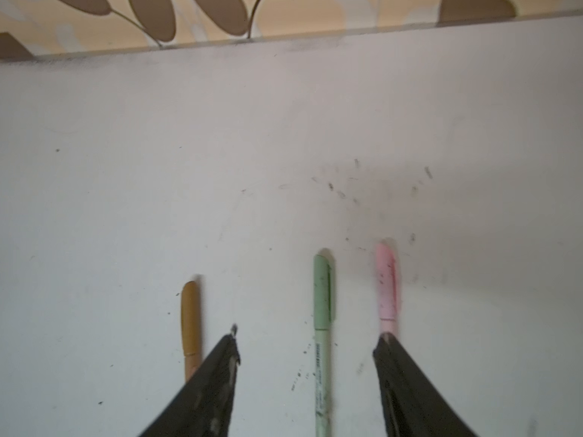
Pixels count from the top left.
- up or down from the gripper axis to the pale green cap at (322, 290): down
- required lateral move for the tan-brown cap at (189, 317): left
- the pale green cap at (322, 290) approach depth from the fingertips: 4.1 in
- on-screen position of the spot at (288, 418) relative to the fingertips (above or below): below
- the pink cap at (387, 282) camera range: 8.4 in
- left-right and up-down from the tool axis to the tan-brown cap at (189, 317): left by 4.2 in and down by 4.2 in
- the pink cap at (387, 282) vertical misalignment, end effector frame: down by 2.5 in
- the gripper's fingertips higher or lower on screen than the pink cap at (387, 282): lower
